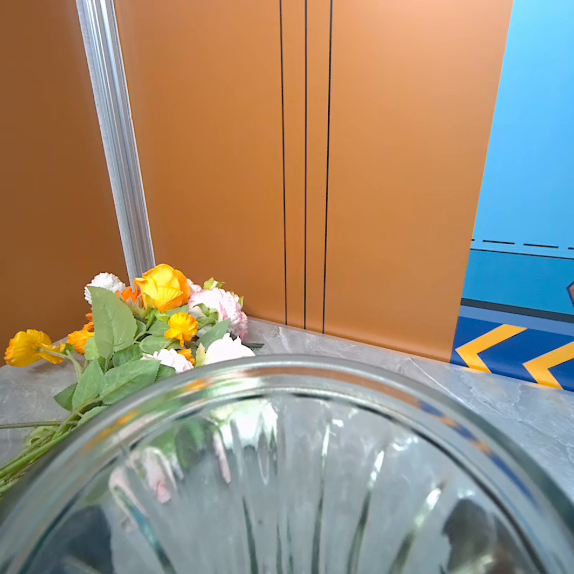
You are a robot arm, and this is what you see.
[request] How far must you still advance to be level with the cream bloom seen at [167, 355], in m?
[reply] 0.272
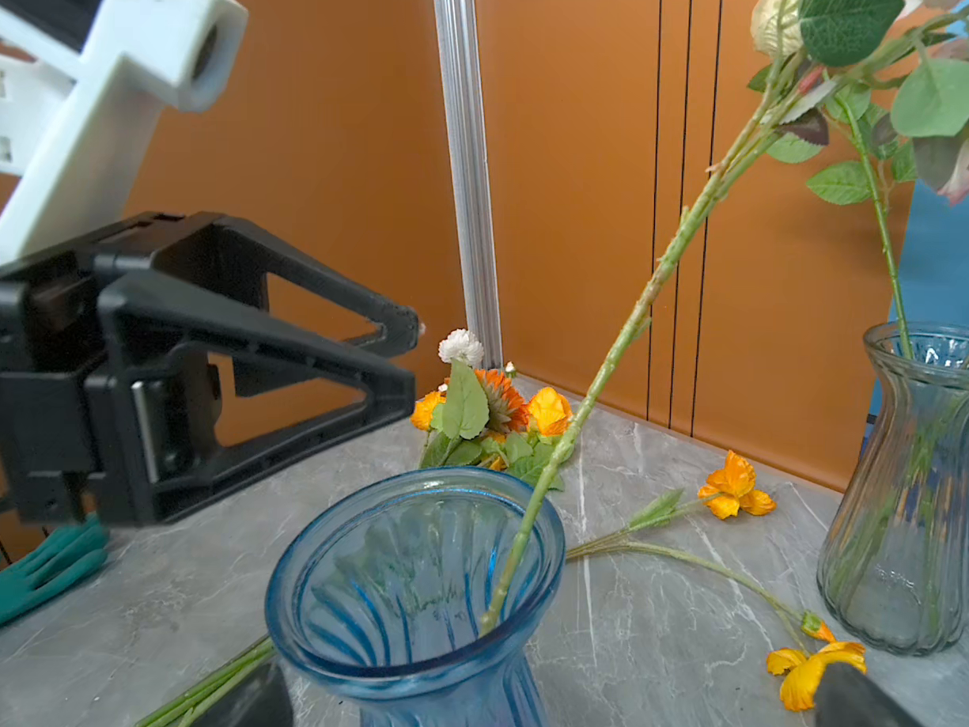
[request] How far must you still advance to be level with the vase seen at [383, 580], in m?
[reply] 0.098
